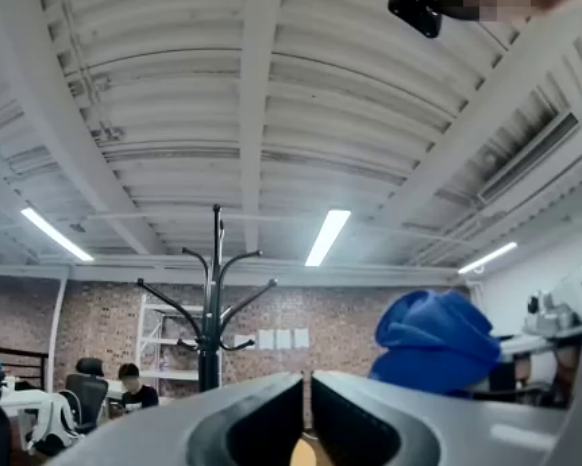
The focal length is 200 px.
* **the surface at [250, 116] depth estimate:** 1.22m.
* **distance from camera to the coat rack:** 0.51m.
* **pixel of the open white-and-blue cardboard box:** Not found.
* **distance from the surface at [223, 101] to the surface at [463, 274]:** 4.63m.
